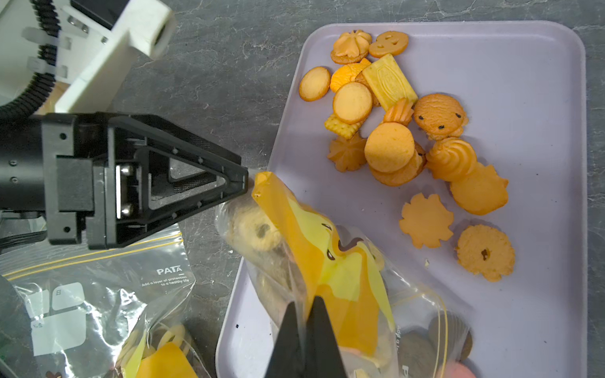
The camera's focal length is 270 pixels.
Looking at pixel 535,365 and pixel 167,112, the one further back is pixel 167,112.
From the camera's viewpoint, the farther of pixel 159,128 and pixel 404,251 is pixel 404,251.
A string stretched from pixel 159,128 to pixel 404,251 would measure 21.6 cm.
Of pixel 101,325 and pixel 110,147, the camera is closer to pixel 110,147.
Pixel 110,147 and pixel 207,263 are 18.9 cm apart.
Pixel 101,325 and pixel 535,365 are 35.5 cm apart.
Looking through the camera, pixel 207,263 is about 30.2 cm away.
